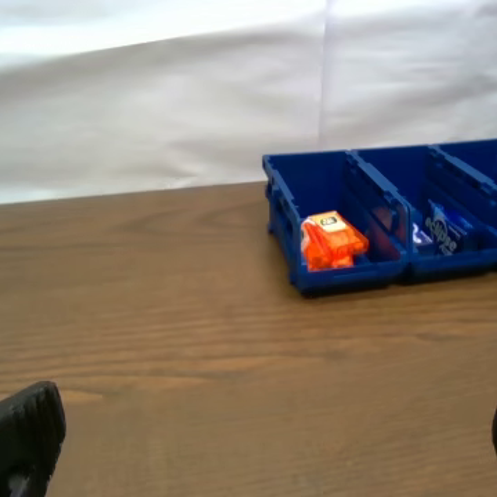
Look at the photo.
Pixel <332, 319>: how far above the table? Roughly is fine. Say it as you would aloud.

Zero centimetres

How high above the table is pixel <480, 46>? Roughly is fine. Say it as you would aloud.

Seventeen centimetres

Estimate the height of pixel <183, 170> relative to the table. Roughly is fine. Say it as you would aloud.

Three centimetres

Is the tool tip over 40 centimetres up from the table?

No

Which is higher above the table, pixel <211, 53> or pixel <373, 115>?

Pixel <211, 53>

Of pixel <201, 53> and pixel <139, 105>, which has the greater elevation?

Pixel <201, 53>

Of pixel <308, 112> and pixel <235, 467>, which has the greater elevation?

Pixel <308, 112>

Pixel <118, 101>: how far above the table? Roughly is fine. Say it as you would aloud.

Twelve centimetres

